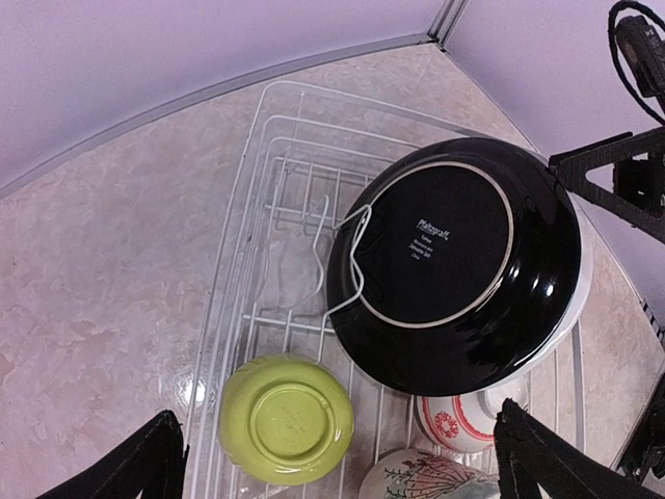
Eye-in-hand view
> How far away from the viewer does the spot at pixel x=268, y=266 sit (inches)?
13.9 inches
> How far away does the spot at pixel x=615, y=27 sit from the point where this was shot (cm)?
16.3 centimetres
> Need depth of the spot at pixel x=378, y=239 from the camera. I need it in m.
0.292 metres
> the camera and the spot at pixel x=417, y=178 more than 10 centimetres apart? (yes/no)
yes
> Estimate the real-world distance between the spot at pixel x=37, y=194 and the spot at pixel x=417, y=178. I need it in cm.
41.1 centimetres
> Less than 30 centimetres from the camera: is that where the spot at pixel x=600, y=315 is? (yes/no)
no
